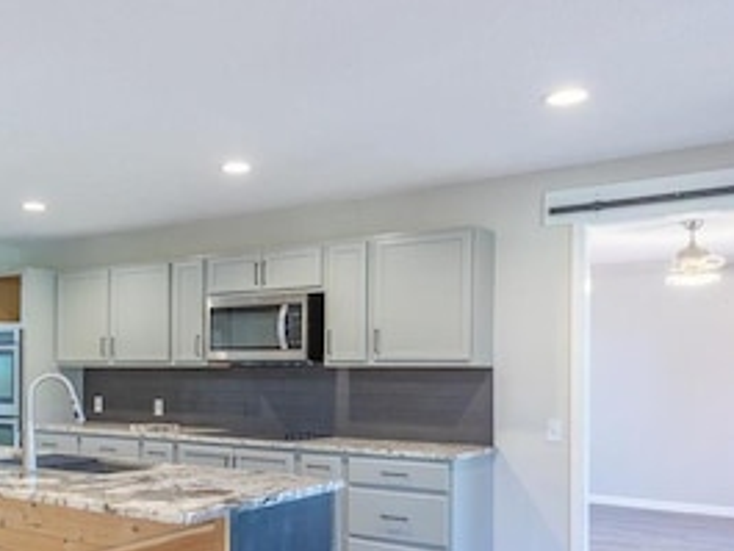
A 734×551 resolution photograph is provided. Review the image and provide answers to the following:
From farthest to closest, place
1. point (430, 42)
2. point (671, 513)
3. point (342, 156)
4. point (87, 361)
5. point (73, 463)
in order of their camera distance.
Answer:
point (671, 513), point (87, 361), point (342, 156), point (73, 463), point (430, 42)

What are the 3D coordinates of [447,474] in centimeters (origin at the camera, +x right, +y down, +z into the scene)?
(40, 106, 453)

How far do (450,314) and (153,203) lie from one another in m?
2.05

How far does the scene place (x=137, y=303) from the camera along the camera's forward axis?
20.1 ft

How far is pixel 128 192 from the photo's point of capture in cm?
510

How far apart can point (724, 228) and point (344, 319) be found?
3.53m

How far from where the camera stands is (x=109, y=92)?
10.8 feet

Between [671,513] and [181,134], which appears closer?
[181,134]

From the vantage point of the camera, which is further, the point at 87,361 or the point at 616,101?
the point at 87,361

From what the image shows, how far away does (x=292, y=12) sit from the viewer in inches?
107

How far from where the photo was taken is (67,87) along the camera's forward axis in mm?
3207

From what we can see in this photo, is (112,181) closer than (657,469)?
Yes

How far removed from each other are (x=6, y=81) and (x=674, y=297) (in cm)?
739

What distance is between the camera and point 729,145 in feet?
15.1

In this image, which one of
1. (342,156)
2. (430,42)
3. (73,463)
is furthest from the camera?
(342,156)

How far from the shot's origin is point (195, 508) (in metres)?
2.49

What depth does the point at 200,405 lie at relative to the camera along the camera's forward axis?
616 centimetres

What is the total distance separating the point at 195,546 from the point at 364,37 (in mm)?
1804

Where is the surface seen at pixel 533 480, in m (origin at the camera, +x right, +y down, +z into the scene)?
(0.89, 1.16, 4.88)

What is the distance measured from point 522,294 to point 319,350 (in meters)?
1.24

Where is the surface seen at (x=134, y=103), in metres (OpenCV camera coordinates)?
(-0.98, -0.71, 3.46)

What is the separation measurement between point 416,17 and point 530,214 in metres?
2.41

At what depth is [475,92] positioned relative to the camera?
11.8 feet
